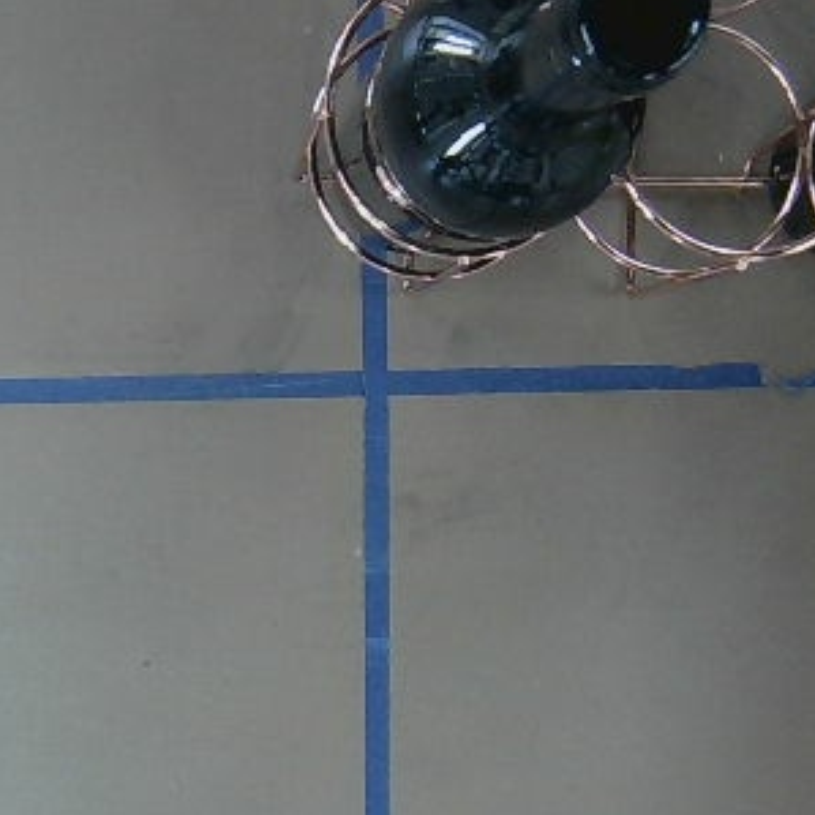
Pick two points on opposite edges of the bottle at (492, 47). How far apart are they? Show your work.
Physical span ≈ 6.6 cm
Endpoints: (417, 1), (633, 134)
Span in pixels = √((633 - 417)² + (134 - 1)²) = 254 px
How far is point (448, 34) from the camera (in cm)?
31.8
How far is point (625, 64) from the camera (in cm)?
24.2
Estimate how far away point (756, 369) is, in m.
0.502
